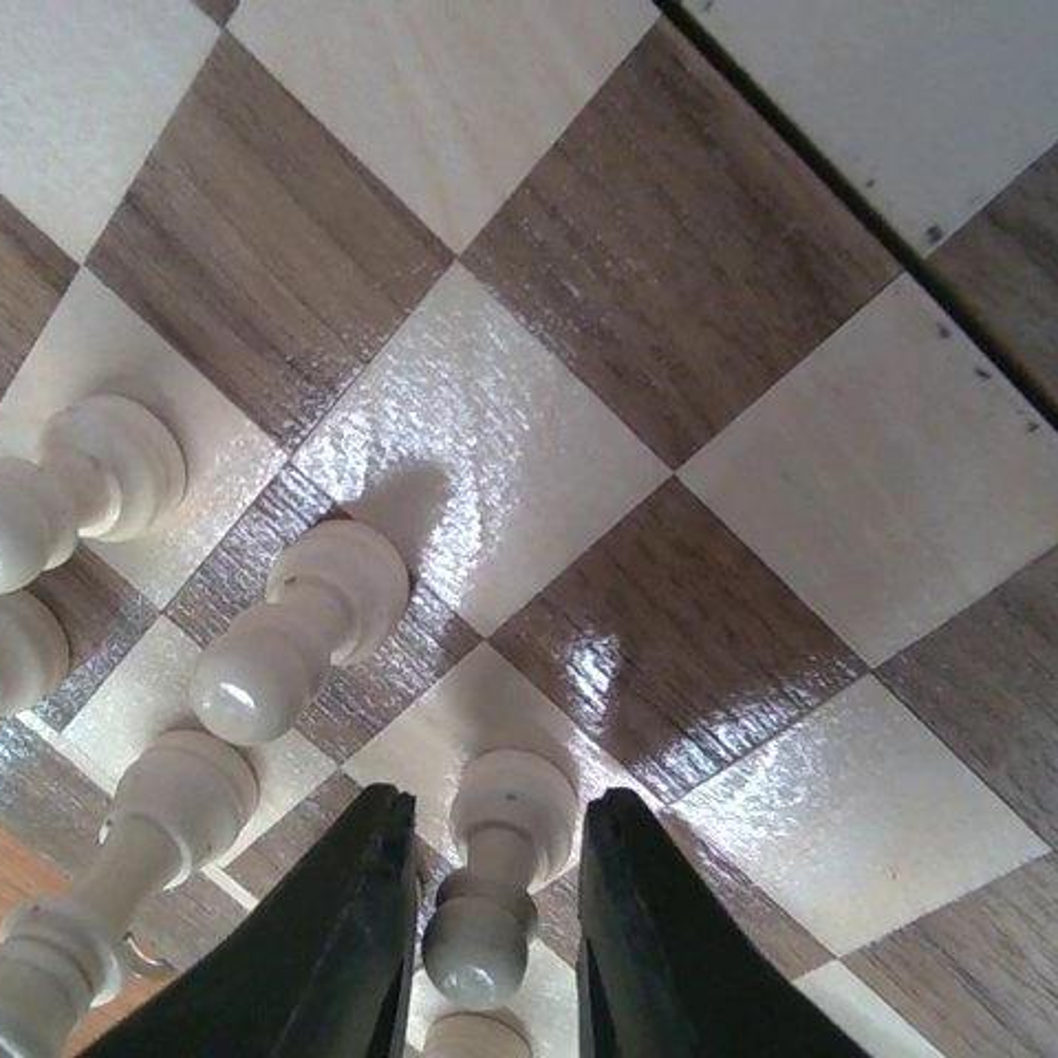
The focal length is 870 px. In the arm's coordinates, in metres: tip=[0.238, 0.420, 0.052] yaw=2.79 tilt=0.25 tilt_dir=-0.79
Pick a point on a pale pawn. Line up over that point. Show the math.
Pale pawn: pixel (336, 585)
Where the gripper would land: (508, 818)
Offset right in the image ≈ -0.018 m
Offset up in the image ≈ 0.026 m
Image right, in the arm's axes = (cos(yaw), sin(yaw)) = (cos(2.79), sin(2.79)) = (-0.939, 0.344)
Image up, in the arm's axes = (-sin(yaw), cos(yaw)) = (-0.344, -0.939)
Move = offset right × image right + offset up × image up = -0.018 × (-0.939, 0.344) + 0.026 × (-0.344, -0.939) = (0.008, -0.031) m
Target = tip + move = (0.238, 0.420) + (0.008, -0.031) = (0.246, 0.389) m
Distance to move = √(0.008² + (-0.031)²) = 0.032 m
Lined up before moving (within 0.02 m)? 0.032 ≥ 0.02, so no
